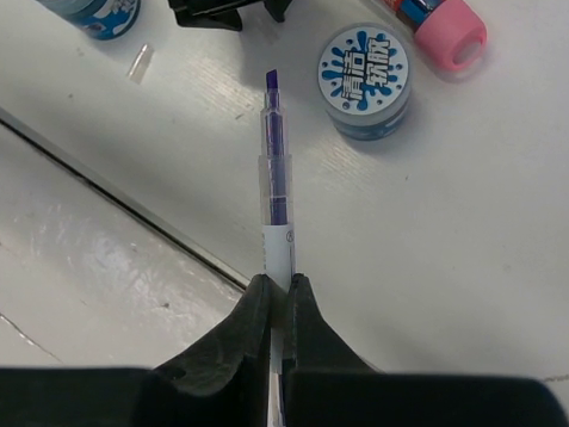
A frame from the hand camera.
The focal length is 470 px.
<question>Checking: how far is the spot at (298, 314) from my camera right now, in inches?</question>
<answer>I'd say 4.2in.</answer>
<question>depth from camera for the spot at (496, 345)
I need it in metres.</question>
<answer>It's roughly 0.341m from the lens.</answer>
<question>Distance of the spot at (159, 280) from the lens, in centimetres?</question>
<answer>39.7cm, roughly.</answer>
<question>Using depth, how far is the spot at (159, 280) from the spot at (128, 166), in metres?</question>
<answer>About 0.104m.</answer>
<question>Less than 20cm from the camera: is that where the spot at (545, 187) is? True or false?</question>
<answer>false</answer>
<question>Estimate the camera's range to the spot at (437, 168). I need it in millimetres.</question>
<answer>About 356mm from the camera.</answer>
